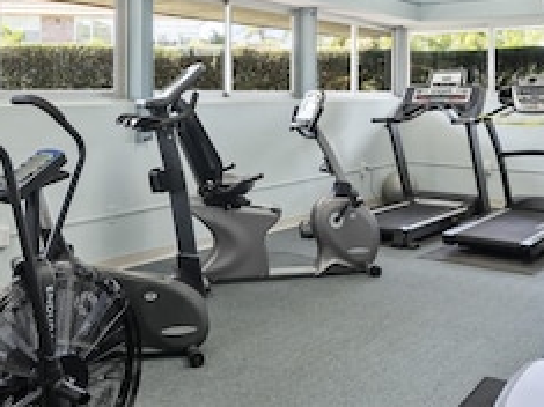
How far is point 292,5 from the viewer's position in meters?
6.81

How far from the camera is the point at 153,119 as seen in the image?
13.0 ft

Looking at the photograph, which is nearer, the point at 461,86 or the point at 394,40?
the point at 461,86

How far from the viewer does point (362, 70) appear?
848 cm

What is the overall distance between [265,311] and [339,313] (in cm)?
46

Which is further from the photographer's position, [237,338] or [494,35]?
[494,35]

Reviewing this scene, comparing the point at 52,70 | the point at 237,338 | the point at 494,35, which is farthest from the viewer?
the point at 494,35

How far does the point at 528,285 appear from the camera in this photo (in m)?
5.14

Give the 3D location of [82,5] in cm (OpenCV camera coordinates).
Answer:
(-145, -152, 494)

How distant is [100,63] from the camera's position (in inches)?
202

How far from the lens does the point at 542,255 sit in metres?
6.03

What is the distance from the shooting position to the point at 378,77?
8808 millimetres

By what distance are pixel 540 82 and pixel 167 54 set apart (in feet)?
11.8

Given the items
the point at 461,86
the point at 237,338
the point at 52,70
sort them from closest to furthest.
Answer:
the point at 237,338, the point at 52,70, the point at 461,86

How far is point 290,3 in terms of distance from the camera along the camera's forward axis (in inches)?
263

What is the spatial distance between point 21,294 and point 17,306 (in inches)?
1.6

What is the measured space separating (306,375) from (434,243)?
3317 millimetres

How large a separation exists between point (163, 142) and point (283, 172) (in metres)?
2.70

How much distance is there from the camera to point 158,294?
11.3 ft

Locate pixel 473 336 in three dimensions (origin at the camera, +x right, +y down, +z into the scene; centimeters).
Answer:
(111, 72, 406)

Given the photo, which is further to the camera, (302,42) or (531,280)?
(302,42)

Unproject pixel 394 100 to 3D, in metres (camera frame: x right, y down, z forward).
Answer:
(1.53, -1.34, 8.69)

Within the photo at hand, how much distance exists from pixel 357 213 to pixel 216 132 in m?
1.44
